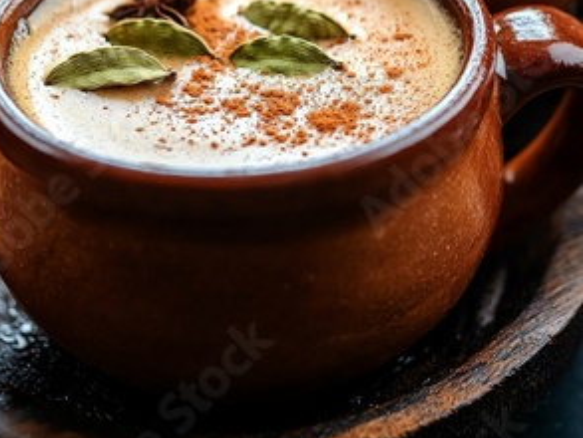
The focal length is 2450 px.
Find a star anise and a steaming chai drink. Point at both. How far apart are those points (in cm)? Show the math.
Star anise: pixel (158, 0), depth ≈ 46.3 cm
Steaming chai drink: pixel (231, 54), depth ≈ 45.0 cm
Gap across the image ≈ 1.7 cm
Depth gap = 46.3 - 45.0 = 1.3 cm
Distance = √(gap across the image² + depth gap²) = √(1.7² + 1.3²) = 2.1 cm
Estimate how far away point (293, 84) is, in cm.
44.3
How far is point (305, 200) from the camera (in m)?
0.41
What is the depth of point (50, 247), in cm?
43.0
